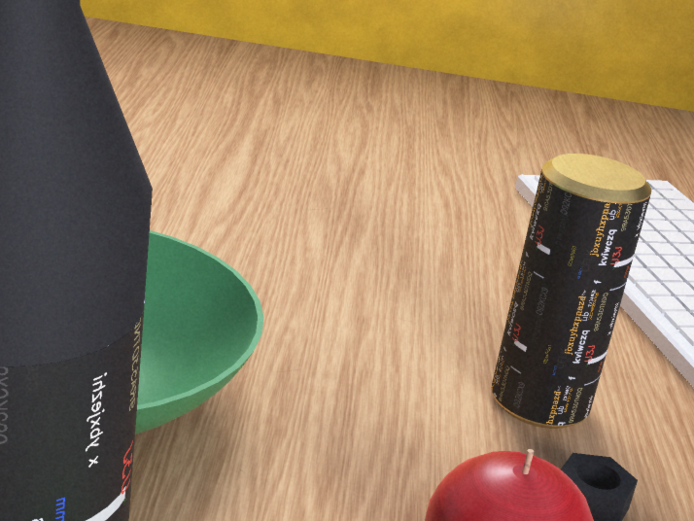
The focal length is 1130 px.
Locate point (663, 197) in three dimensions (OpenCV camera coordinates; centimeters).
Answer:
(24.2, -4.8, 86.4)

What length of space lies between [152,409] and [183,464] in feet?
0.167

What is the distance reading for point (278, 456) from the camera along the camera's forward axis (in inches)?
20.81

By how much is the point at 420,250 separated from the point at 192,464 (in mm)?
285

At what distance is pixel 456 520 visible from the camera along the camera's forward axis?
0.429 metres

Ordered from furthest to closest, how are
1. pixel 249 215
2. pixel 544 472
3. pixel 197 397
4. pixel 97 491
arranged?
pixel 249 215
pixel 197 397
pixel 544 472
pixel 97 491

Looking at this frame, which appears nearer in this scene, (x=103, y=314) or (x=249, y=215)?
(x=103, y=314)

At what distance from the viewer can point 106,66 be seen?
1006 mm

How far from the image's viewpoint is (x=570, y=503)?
1.416 ft

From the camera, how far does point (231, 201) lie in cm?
78.1

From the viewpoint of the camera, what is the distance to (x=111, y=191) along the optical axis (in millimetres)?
296

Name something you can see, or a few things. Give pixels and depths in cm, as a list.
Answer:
- nut (602, 487): 53.4 cm
- can (569, 288): 54.3 cm

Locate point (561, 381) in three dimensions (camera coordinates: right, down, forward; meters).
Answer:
(0.107, 0.060, 0.565)

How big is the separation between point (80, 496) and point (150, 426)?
6.33 inches

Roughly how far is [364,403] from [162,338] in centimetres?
11.0

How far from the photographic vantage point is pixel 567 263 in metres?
0.538

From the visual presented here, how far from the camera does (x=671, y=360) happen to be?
25.96 inches

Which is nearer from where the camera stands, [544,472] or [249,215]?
[544,472]
